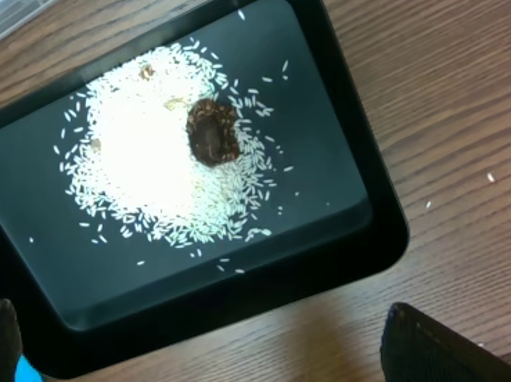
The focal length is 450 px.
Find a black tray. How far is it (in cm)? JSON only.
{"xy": [108, 309], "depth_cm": 34.6}
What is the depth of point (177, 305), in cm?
33.3
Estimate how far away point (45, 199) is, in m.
0.322
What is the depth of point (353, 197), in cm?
30.3
